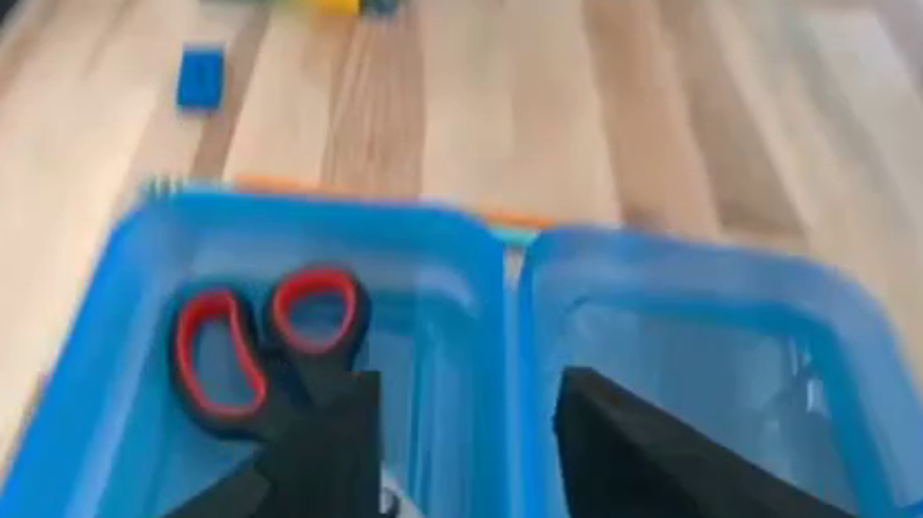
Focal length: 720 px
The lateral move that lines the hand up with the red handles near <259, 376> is 6.1 cm to the left.
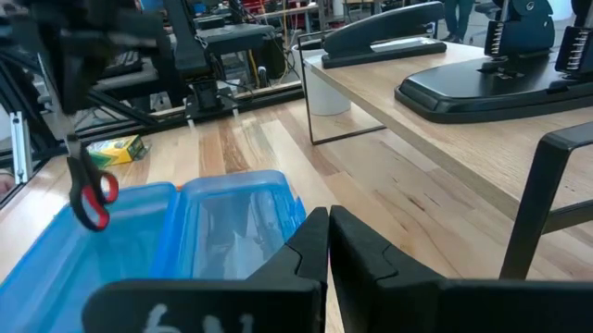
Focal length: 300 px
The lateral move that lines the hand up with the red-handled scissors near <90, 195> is 25.0 cm to the left.
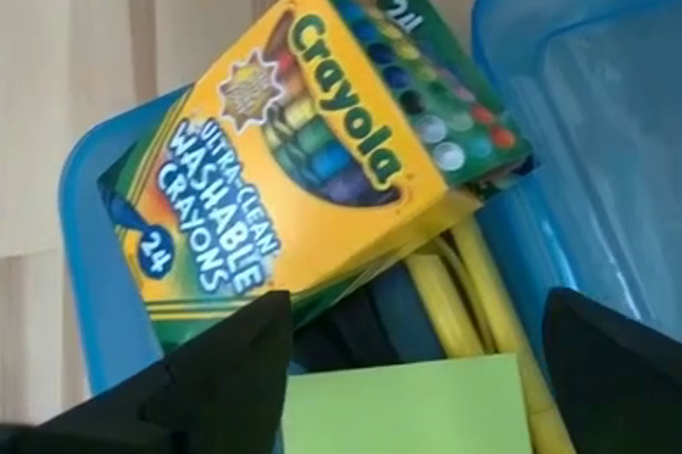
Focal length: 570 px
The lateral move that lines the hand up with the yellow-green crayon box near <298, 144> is 2.9 cm to the left.
